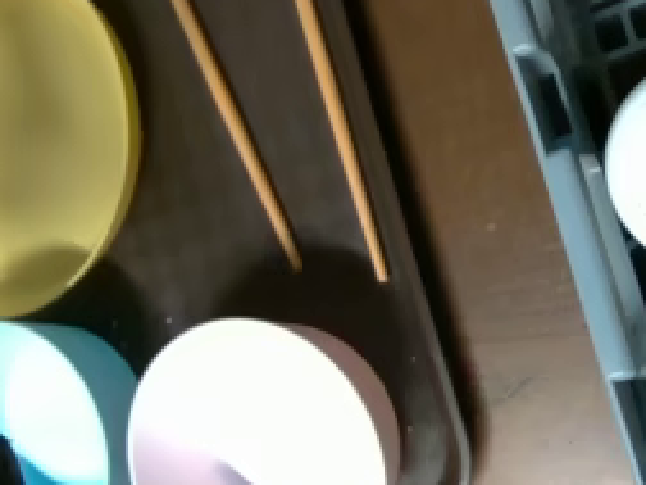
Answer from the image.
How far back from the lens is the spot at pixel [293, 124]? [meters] 0.372 m
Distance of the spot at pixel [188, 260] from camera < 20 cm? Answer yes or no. no
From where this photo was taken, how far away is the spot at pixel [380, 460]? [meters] 0.319 m
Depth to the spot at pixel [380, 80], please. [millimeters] 354 mm
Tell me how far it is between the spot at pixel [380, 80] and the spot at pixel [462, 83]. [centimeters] 3.7 cm
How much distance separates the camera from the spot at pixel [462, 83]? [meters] 0.337 m
